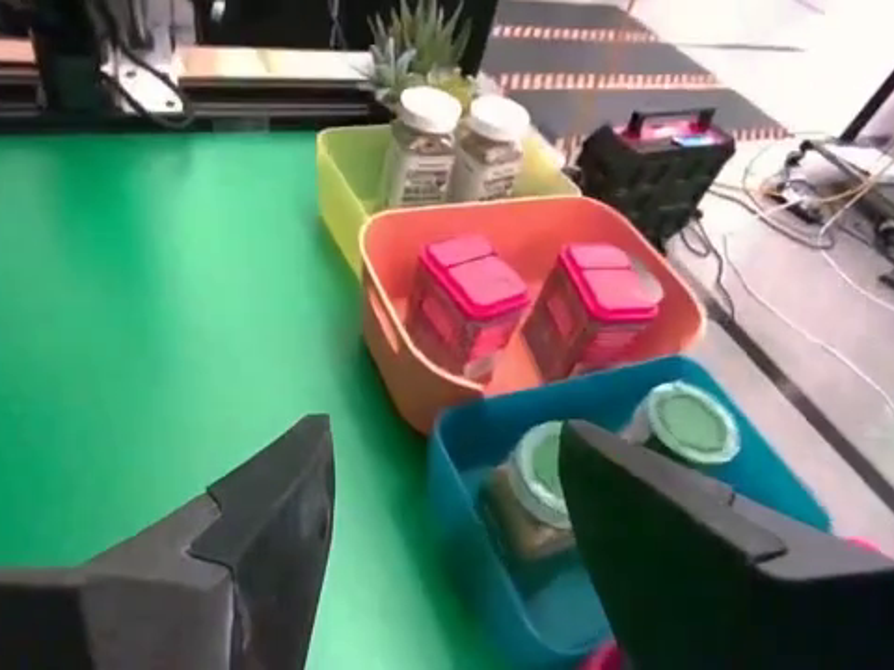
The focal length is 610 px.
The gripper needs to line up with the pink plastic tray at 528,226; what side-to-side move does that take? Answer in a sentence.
I need to move sideways to line up with the pink plastic tray at 528,226, and the move is 84 millimetres to the right.

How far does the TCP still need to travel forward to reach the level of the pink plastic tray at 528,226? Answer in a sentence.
The fingertips would draw level with the pink plastic tray at 528,226 after a forward move of 348 millimetres.

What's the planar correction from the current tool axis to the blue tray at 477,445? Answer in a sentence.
Aligning the claw with the blue tray at 477,445 in gripper coordinates takes 34 millimetres to the right and 124 millimetres down.

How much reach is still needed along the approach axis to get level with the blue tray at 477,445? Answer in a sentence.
Moving straight along its axis, the tool tip reaches the level of the blue tray at 477,445 after 206 millimetres.

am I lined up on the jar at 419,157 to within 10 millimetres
No.

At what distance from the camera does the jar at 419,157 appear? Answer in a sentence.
From the viewpoint of this photo, the jar at 419,157 is 461 millimetres away.

